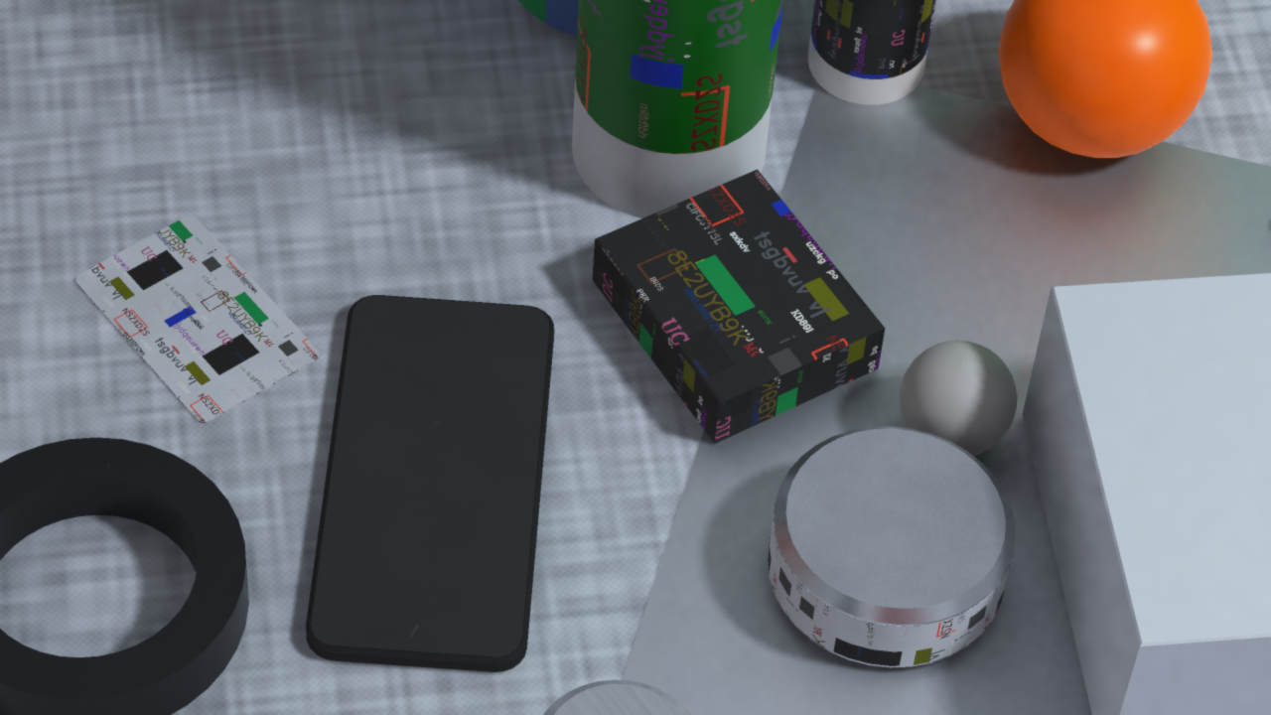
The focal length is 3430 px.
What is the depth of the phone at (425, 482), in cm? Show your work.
Actual span ~ 7.7 cm
Edges: (326, 474), (540, 492)
Apparent span = sqrt((540 - 326)**2 + (492 - 474)**2) = 215 px
Distance from the camera = focal length * actual span / apparent span = 3430 * 7.7 / 215 = 122.8 cm
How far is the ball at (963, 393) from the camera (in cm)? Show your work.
Actual span ~ 4.2 cm
Edges: (906, 370), (1014, 415)
Apparent span = sqrt((1014 - 906)**2 + (415 - 370)**2) = 117 px
Distance from the camera = focal length * actual span / apparent span = 3430 * 4.2 / 117 = 123.1 cm
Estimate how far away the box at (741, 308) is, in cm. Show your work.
Actual span ~ 9.3 cm
Edges: (666, 207), (810, 400)
Apparent span = sqrt((810 - 666)**2 + (400 - 207)**2) = 241 px
Distance from the camera = focal length * actual span / apparent span = 3430 * 9.3 / 241 = 132.4 cm
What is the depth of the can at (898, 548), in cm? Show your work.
Actual span ~ 8.3 cm
Edges: (773, 519), (1007, 574)
Apparent span = sqrt((1007 - 773)**2 + (574 - 519)**2) = 240 px
Distance from the camera = focal length * actual span / apparent span = 3430 * 8.3 / 240 = 118.6 cm
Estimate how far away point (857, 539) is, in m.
1.19
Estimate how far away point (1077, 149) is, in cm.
132.7
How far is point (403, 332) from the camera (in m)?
1.27
